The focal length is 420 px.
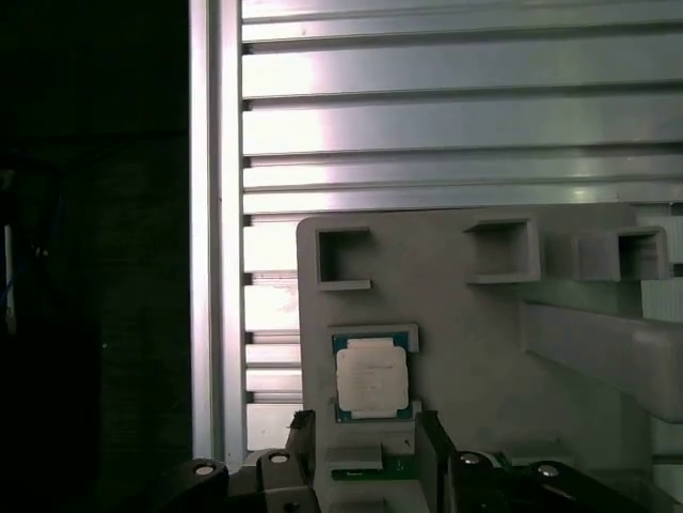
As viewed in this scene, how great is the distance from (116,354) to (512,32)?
3.960ft

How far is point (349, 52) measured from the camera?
28.6cm

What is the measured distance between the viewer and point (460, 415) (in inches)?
10.60

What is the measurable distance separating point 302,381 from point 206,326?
7.5cm

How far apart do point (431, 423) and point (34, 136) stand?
143.1 cm

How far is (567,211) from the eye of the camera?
10.61 inches

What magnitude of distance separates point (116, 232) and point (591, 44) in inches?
46.71

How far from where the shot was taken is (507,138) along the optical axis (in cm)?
27.7

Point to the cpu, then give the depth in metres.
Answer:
(372, 377), 0.257 metres

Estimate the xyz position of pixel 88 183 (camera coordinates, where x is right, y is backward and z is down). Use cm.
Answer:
(-70.6, -117.4, -22.1)

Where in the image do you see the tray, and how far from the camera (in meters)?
(480, 354), 0.269 meters

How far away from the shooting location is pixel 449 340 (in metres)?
0.27

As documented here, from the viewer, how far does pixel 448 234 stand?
0.893 feet

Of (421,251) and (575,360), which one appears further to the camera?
(421,251)

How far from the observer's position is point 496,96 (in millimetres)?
279

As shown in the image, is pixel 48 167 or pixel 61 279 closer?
pixel 48 167

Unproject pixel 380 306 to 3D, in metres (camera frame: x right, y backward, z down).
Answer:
(0.026, -0.274, 0.028)

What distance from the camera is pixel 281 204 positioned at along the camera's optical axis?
28.8cm

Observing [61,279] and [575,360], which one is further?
[61,279]
